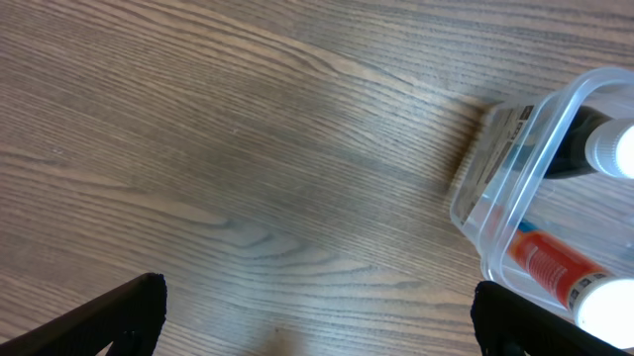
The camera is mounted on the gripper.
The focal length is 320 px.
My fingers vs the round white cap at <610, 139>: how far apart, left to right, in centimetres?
14.4 right

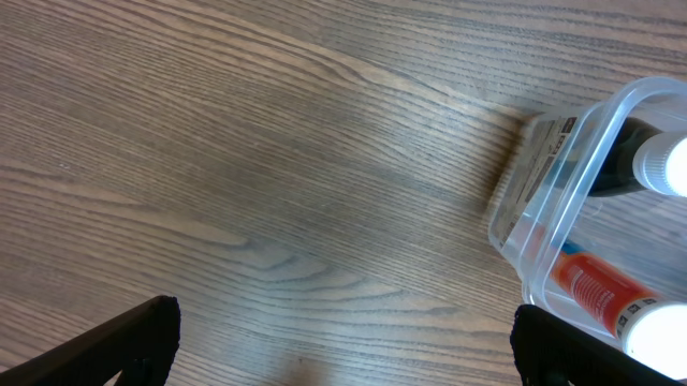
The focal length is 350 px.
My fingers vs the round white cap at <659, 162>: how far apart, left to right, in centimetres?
14.3 right

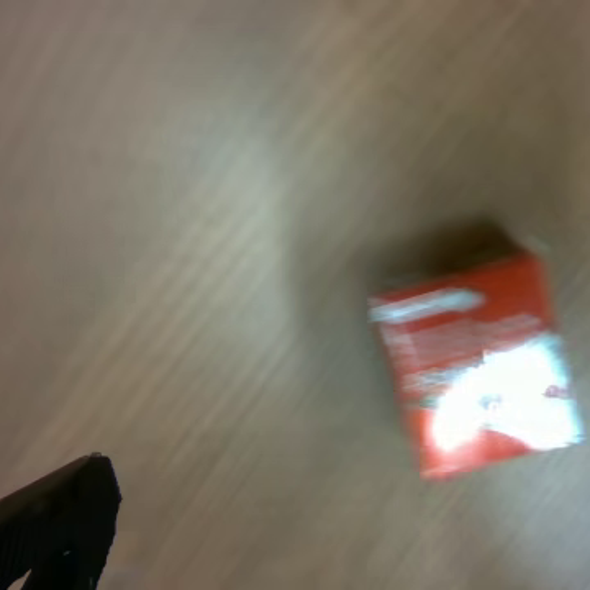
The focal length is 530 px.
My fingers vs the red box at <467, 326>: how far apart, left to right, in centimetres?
4.3 right

